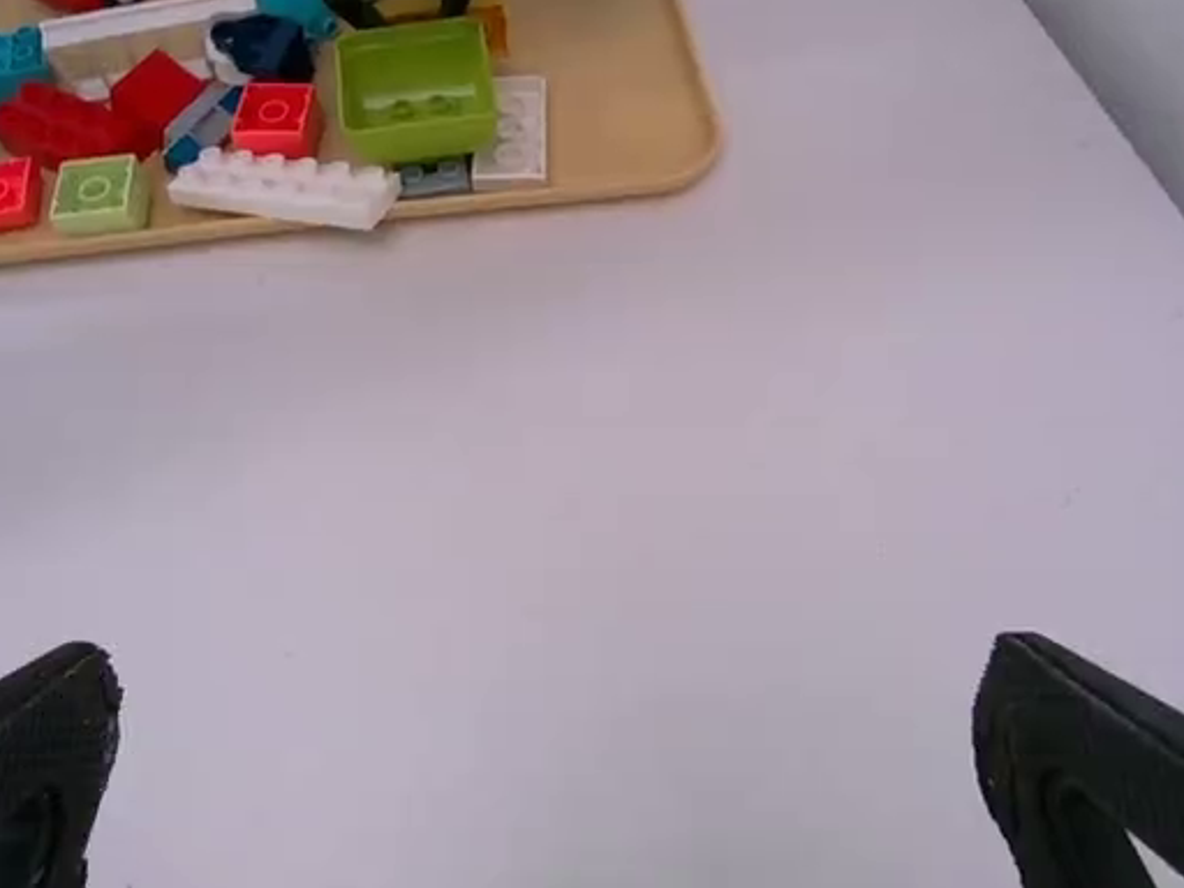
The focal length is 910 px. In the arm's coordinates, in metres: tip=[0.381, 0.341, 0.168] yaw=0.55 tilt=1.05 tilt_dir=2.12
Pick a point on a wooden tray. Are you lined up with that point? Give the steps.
Wooden tray: at (678, 93)
Spot straight below the gripper: (563, 871)
Offset right in the picture ≈ 0.061 m
Offset up in the picture ≈ 0.325 m
Picture right, in the arm's axes = (cos(yaw), sin(yaw)) = (cos(0.55), sin(0.55)) = (0.853, 0.523)
Picture up, in the arm's axes = (-sin(yaw), cos(yaw)) = (-0.523, 0.853)
Move = offset right × picture right + offset up × picture up = 0.061 × (0.853, 0.523) + 0.325 × (-0.523, 0.853) = (-0.118, 0.309) m
Goal = tip + move = (0.381, 0.341) + (-0.118, 0.309) = (0.263, 0.650) m
Distance to move = √((-0.118)² + 0.309²) = 0.331 m
Lined up (within 0.02 m)? 0.331 ≥ 0.02, so no
